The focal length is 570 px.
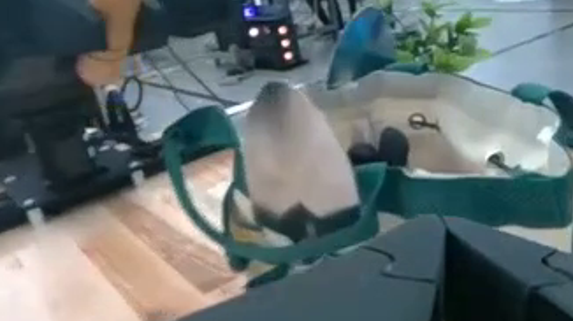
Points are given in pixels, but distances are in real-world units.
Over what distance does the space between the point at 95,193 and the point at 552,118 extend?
53.4 cm

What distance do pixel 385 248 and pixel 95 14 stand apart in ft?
0.55

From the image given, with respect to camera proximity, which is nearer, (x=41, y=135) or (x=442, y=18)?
(x=442, y=18)

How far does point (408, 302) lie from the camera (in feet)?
0.19

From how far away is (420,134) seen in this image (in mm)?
327

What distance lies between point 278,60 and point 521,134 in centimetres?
518.0

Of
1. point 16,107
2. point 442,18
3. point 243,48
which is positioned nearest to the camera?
point 442,18

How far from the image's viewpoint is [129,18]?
21.4cm

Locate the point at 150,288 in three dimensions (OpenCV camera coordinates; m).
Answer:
(-0.100, 0.097, 0.463)

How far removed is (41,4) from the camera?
22.6 centimetres

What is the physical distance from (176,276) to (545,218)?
33.8cm

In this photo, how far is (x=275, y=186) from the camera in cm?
23.4

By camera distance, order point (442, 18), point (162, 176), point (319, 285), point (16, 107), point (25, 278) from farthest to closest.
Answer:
1. point (162, 176)
2. point (16, 107)
3. point (442, 18)
4. point (25, 278)
5. point (319, 285)

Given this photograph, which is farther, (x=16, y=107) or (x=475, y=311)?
(x=16, y=107)

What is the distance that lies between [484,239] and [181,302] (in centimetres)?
37.6

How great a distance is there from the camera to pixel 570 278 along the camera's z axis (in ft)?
0.21

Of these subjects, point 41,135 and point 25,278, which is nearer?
point 25,278

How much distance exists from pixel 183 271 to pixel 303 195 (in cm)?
27.1

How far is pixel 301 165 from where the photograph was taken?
0.23 meters

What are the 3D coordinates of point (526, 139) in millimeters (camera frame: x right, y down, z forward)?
(113, -10, 256)

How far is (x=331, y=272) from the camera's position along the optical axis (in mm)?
68

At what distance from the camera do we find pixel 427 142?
321 mm

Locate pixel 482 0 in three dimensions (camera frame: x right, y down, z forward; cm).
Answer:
(197.4, -162.0, 550.3)
